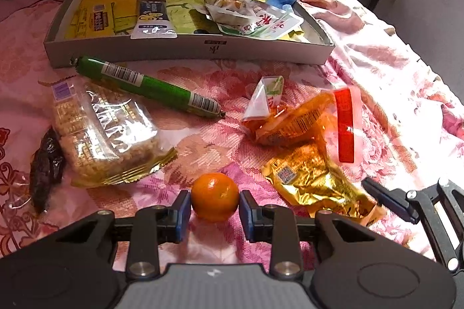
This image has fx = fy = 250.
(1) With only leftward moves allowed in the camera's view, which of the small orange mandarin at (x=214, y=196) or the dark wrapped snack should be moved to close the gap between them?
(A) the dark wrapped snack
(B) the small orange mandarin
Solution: B
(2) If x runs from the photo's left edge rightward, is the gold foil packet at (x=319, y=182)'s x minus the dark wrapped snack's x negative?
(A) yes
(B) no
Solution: B
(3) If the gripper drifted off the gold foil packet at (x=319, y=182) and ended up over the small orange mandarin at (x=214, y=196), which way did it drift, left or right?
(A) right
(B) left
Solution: B
